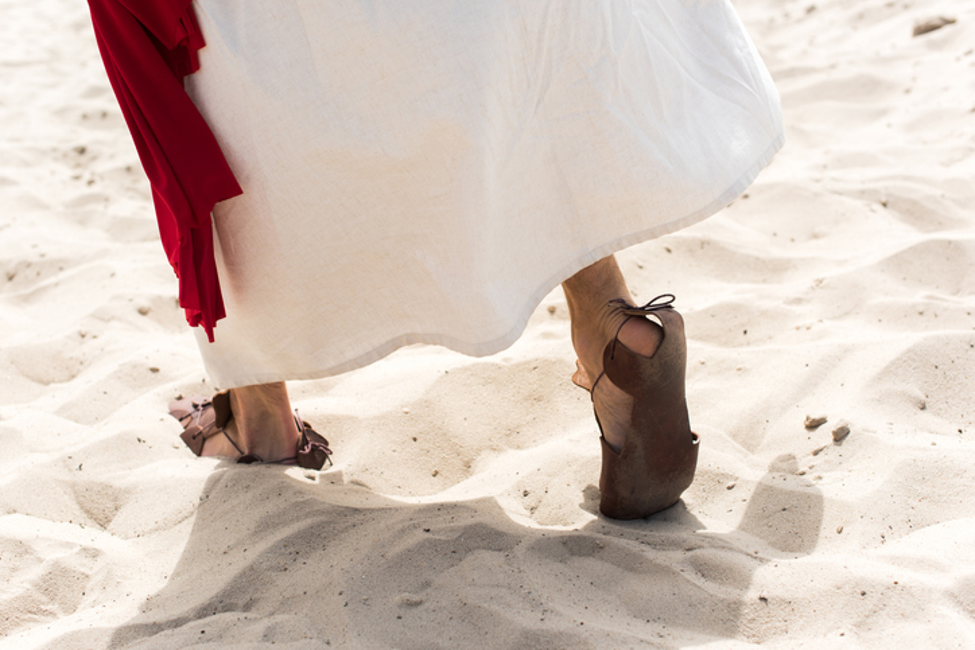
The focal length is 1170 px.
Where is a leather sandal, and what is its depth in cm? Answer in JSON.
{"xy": [649, 420], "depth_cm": 131.7}
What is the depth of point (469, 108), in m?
1.17
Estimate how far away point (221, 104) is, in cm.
121.8
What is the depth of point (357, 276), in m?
1.25
